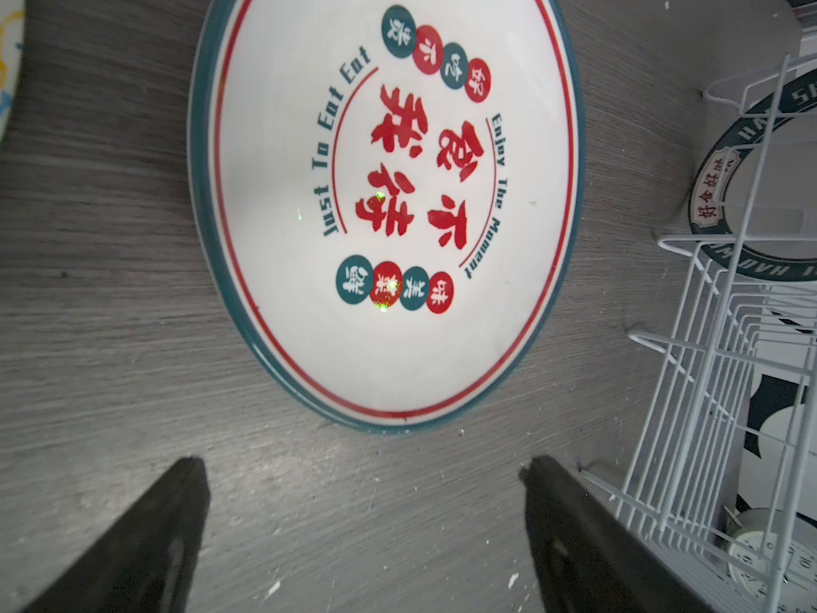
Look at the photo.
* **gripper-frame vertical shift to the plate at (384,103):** up: 0.06 m
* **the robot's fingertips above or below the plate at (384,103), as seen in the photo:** below
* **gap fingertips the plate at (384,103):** 0.13 m
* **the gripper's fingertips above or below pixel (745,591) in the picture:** above
